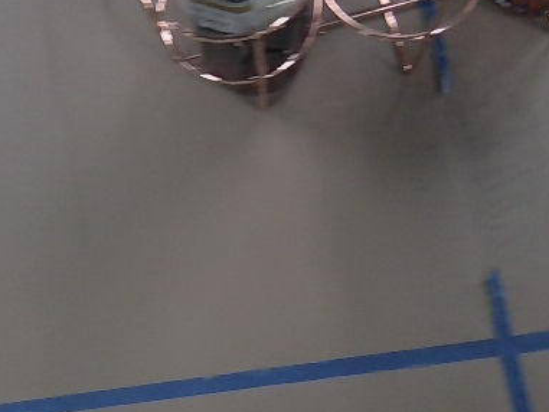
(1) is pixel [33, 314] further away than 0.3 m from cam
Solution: Yes.
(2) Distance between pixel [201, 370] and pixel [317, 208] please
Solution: 0.116 m.
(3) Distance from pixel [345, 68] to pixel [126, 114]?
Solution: 0.137 m.
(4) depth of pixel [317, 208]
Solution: 0.397 m.
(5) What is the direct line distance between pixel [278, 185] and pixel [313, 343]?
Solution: 0.094 m.
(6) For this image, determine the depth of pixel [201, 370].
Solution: 0.386 m.
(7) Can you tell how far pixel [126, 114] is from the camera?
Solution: 0.411 m.
